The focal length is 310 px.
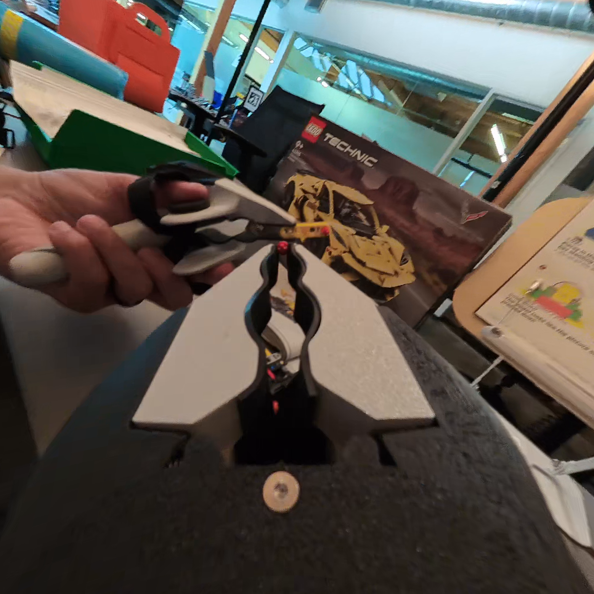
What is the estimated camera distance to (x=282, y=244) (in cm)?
13.8

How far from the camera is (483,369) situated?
3096 mm

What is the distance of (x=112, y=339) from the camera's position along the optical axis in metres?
0.249

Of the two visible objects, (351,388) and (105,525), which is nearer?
(105,525)

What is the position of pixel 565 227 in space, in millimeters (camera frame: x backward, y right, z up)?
(-417, 358, 94)

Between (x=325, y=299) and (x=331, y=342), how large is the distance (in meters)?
0.018

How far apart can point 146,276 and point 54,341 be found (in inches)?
3.67

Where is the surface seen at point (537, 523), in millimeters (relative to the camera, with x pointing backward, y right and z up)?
(-53, 39, -36)

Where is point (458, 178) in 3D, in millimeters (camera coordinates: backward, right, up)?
(-3768, 1988, 1470)

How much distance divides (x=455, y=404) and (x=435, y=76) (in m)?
4.936

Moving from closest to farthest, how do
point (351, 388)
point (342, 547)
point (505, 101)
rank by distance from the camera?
1. point (342, 547)
2. point (351, 388)
3. point (505, 101)

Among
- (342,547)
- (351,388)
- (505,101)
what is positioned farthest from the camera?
(505,101)

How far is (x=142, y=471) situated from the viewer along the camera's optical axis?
5.7 centimetres

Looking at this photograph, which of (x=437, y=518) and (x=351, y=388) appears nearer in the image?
(x=437, y=518)

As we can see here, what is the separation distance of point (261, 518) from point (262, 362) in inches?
1.36

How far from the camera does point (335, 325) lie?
9.0 cm

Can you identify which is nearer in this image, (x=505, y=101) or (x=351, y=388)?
(x=351, y=388)

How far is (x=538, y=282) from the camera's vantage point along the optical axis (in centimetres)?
40.5

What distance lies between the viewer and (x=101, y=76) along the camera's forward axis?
2.647ft

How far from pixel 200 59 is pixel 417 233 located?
18.504 ft

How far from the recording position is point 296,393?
255 millimetres

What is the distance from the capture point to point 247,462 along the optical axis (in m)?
0.227

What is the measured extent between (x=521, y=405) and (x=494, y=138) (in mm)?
2912
